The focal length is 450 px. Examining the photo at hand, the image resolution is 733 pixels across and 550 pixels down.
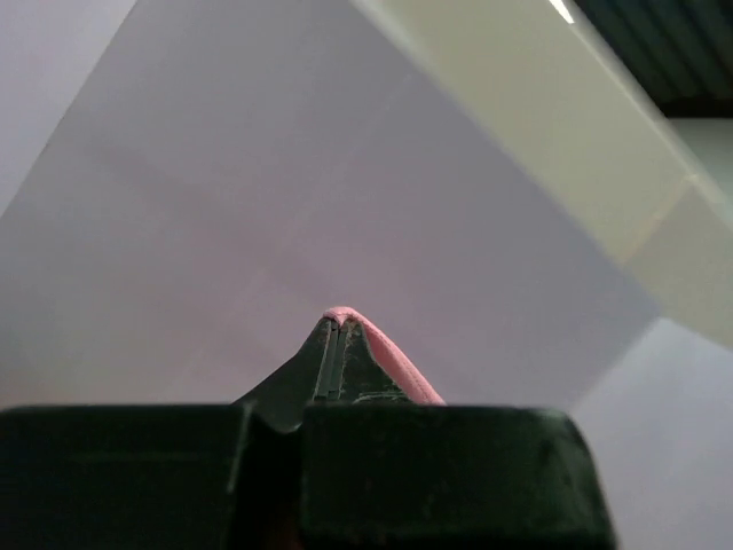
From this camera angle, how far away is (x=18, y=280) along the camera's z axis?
2.205ft

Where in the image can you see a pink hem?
[401, 367]

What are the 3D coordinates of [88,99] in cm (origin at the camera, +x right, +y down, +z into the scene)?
(-33.2, -22.2, 54.9)

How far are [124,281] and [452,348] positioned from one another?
50.1cm

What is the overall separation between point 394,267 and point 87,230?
1.396 feet

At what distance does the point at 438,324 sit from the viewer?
2.127 feet

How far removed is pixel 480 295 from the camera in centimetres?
63.7

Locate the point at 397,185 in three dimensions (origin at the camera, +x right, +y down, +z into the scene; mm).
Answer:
(52, -123, 587)

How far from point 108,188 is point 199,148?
139 mm

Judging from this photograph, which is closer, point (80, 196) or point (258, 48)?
point (258, 48)

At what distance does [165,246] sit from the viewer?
0.62 m

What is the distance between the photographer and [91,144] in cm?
56.8

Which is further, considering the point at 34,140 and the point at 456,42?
the point at 34,140

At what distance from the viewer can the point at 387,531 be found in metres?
0.03

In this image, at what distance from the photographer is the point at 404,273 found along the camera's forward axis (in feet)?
2.05

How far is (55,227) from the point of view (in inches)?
24.08

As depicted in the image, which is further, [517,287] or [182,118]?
[517,287]

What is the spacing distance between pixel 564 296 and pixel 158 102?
60.0cm
